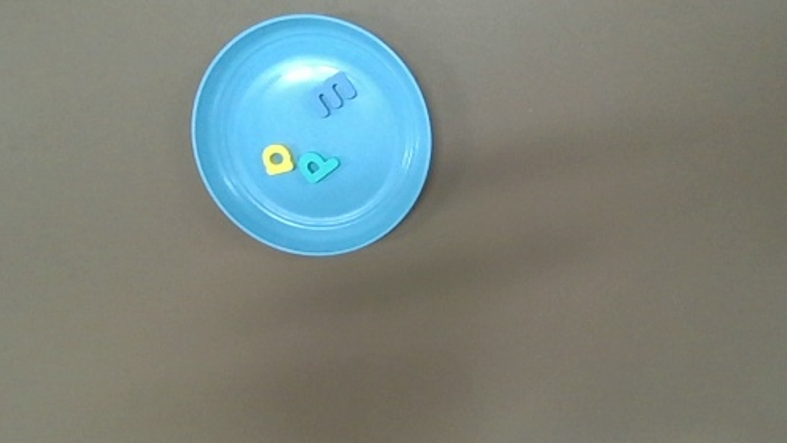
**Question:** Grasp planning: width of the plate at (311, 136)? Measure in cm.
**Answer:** 19.5 cm.

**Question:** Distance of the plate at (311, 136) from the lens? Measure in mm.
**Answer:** 519 mm.

